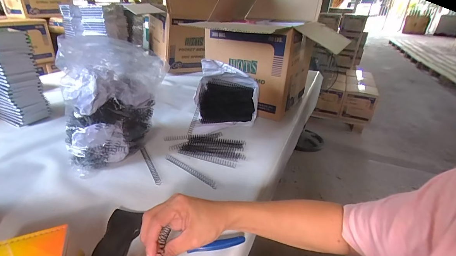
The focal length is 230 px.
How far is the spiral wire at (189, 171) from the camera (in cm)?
54.0
